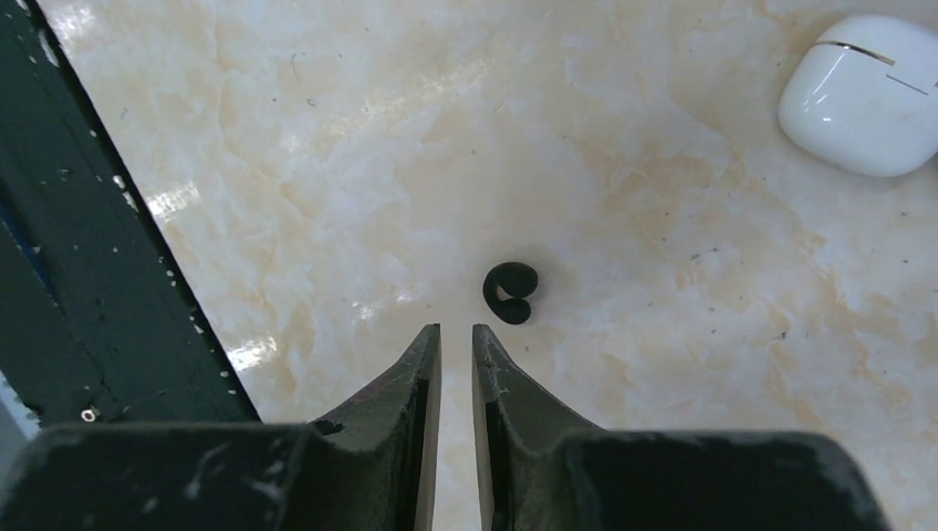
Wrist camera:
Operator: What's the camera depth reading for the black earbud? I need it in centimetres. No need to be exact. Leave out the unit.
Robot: 20
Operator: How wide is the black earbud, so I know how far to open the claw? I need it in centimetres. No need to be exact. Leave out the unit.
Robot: 2
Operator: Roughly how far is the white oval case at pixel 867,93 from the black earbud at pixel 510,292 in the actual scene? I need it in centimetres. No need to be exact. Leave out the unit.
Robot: 14
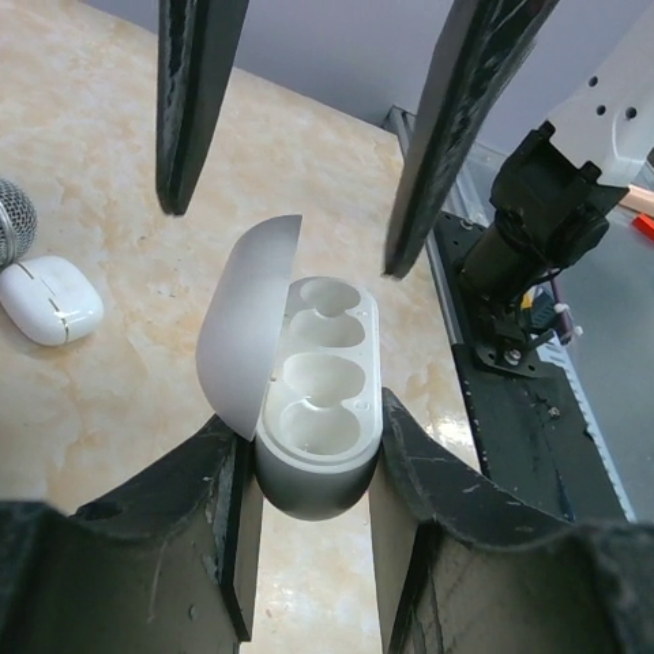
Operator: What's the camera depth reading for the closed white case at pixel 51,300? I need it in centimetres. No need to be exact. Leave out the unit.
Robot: 31
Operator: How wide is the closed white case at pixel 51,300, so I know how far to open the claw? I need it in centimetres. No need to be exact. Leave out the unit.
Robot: 4
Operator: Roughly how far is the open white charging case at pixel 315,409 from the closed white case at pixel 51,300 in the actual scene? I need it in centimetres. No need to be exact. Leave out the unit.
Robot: 24
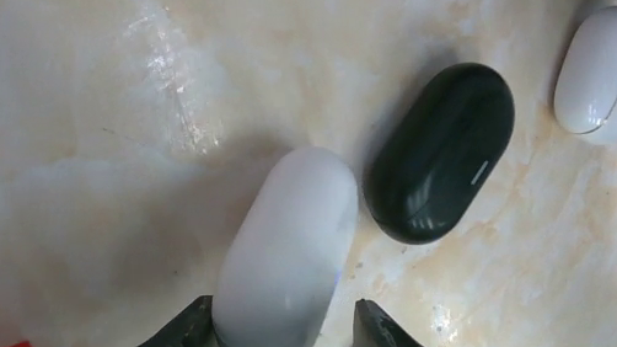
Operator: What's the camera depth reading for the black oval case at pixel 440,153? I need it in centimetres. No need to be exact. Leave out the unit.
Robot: 17
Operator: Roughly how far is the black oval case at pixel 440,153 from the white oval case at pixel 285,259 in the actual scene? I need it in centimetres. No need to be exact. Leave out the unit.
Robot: 7
